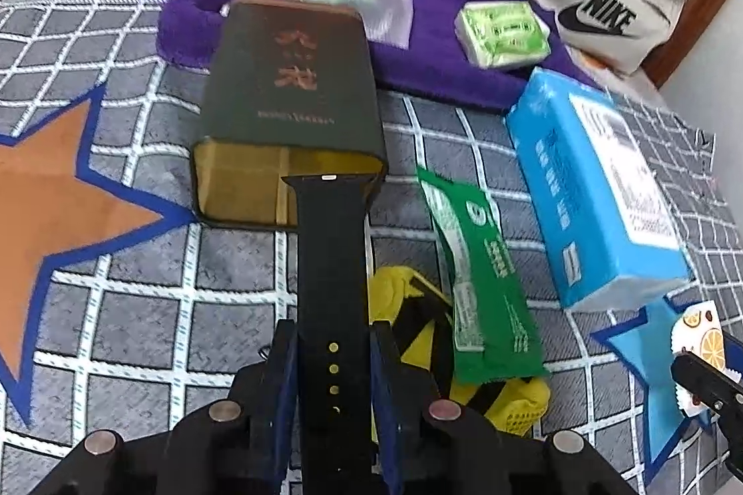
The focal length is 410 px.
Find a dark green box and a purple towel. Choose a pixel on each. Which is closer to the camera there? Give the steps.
Dark green box: at (288, 104), depth: about 16.0 cm
Purple towel: at (436, 68), depth: about 25.5 cm
Depths: 16.0 < 25.5
Closer to the camera: dark green box
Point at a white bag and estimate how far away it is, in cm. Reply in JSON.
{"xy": [613, 8], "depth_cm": 36.9}
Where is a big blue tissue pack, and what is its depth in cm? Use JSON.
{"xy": [610, 237], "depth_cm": 18.0}
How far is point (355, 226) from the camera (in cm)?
12.2
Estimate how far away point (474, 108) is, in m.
0.294
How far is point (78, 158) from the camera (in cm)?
19.4
